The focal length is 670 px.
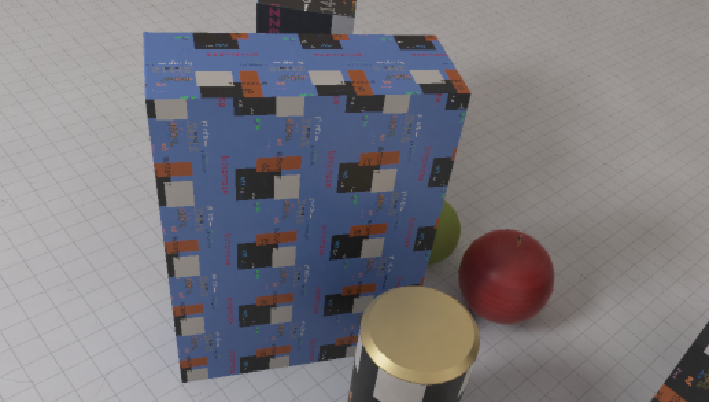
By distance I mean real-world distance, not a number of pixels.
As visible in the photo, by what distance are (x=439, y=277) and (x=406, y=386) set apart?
0.221 m

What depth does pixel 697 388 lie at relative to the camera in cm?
36.0

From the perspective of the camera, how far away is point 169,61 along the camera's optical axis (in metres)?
0.337

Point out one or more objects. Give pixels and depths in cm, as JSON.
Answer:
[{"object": "can", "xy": [412, 362], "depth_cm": 33.9}]

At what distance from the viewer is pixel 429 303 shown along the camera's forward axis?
37.0cm

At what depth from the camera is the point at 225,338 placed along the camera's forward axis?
1.434ft

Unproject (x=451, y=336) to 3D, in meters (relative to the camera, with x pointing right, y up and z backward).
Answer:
(0.052, -0.073, -0.354)

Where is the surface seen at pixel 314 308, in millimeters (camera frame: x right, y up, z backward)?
(-25, -70, -438)

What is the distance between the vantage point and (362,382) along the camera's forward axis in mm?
364

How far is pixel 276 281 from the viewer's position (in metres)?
0.412

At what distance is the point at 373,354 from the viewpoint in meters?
0.344

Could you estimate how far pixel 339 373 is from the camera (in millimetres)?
474
